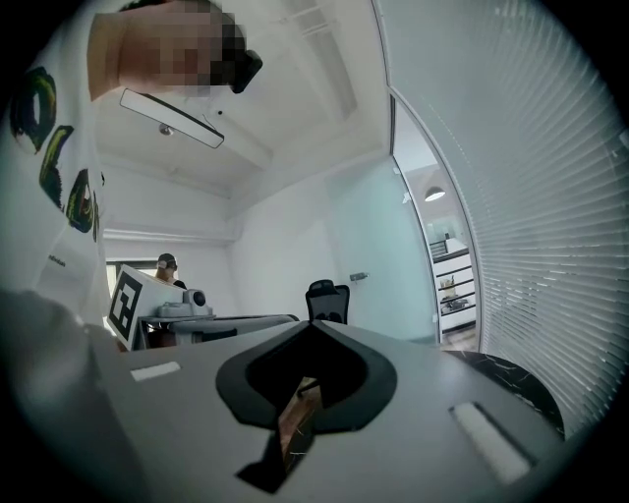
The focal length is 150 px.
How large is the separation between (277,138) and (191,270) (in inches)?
107.42

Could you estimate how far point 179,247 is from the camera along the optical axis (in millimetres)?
1971

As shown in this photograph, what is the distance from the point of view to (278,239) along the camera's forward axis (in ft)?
7.341

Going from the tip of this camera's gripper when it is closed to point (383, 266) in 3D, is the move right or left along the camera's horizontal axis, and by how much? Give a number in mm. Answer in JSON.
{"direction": "right", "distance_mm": 820}

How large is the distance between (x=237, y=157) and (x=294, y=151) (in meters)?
1.040

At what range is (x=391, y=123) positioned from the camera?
105.5cm

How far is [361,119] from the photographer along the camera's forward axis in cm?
178.0

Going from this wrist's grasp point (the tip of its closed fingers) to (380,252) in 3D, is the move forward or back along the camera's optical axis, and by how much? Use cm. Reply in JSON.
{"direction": "forward", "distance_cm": 152.2}

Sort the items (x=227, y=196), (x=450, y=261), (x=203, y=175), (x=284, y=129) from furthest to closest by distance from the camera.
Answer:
1. (x=227, y=196)
2. (x=203, y=175)
3. (x=284, y=129)
4. (x=450, y=261)

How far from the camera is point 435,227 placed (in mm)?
1720

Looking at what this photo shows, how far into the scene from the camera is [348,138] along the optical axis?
185.0cm

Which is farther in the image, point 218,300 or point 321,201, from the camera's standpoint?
point 218,300

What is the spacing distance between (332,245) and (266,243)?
43.66 inches

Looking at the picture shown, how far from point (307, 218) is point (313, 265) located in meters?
0.661

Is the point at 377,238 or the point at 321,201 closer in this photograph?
the point at 377,238

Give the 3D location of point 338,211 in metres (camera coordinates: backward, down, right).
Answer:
(-1.858, -0.470, 0.323)

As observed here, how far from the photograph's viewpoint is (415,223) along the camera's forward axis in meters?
1.486

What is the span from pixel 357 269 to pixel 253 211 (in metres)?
2.021

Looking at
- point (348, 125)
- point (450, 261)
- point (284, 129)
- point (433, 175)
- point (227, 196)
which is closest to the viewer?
point (450, 261)

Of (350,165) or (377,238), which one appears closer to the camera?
(377,238)

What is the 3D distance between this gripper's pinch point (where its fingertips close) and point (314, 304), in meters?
1.608

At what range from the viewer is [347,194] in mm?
1816

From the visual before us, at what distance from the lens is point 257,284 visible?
2.399 metres

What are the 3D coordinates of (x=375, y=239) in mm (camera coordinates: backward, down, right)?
(-1655, -105, 733)

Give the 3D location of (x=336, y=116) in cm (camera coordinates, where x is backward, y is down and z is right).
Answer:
(-187.1, -209.4, 36.7)

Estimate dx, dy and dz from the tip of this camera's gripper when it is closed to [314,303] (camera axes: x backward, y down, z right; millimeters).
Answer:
(-1502, 569, 24)

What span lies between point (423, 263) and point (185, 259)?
343.4 centimetres
